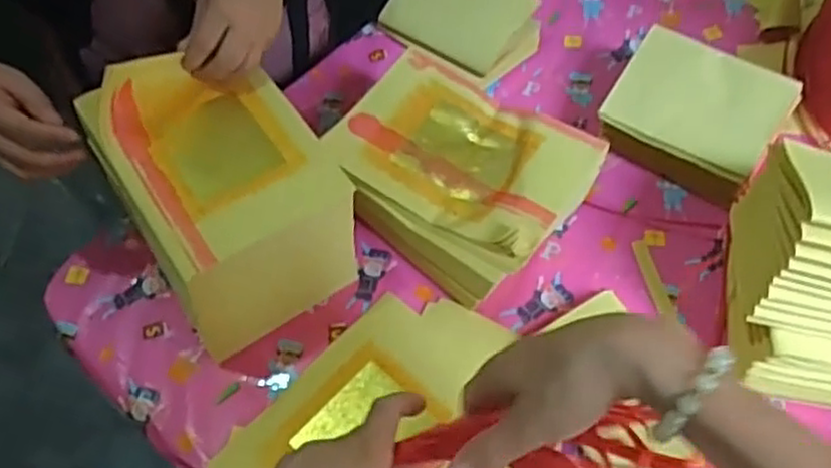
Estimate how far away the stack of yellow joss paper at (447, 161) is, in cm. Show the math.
Opposite edges: (377, 83), (549, 235)
Physical span ≈ 22.7 cm
Span in the image = √((549 − 377)² + (235 − 83)²) = 230 px
Focal length ≈ 740 px
Depth = focal length × physical span / span in the image = 740 × 22.7 / 230 = 73.0 cm
